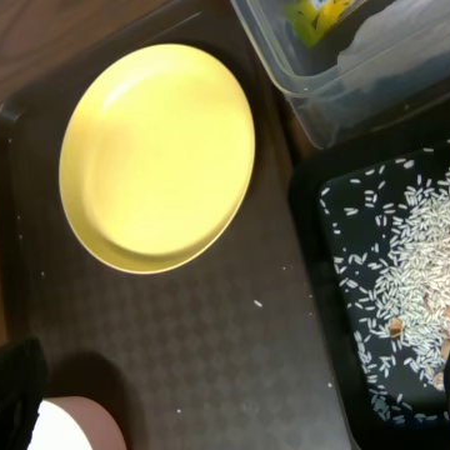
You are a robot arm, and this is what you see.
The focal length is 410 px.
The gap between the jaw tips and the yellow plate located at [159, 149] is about 26.8 centimetres.
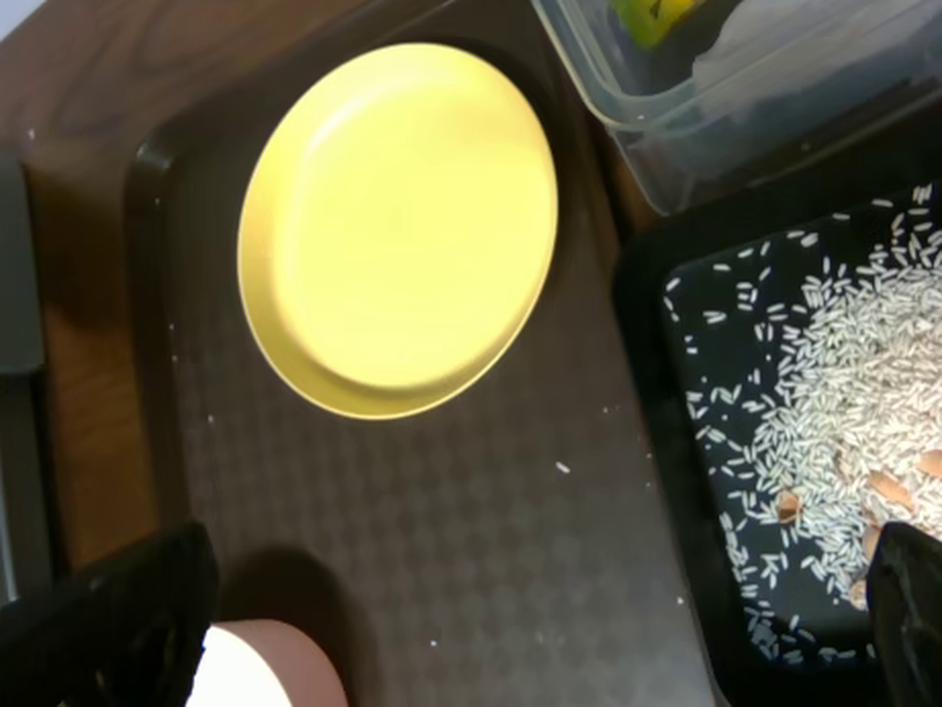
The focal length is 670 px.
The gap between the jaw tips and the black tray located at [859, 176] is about 22.5 centimetres.
